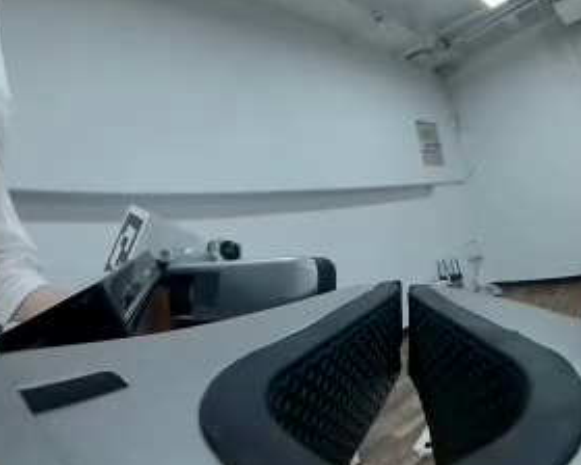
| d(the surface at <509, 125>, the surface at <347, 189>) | 7 feet |
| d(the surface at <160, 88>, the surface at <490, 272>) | 13 feet |
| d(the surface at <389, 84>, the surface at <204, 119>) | 6 feet |
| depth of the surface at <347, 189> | 8 feet |
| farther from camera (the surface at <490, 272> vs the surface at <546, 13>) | The surface at <490, 272> |
